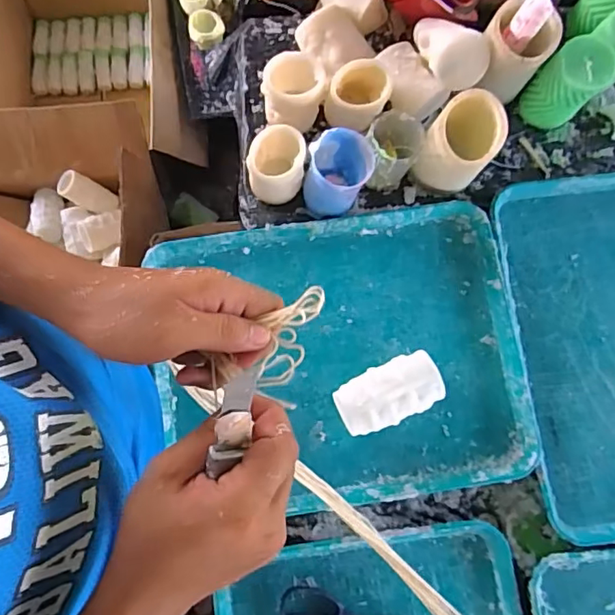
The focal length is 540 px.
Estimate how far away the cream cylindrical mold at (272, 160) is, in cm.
66.9
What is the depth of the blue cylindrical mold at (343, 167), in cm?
66.5
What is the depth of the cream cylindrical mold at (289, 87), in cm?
67.8
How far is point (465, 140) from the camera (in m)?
0.63
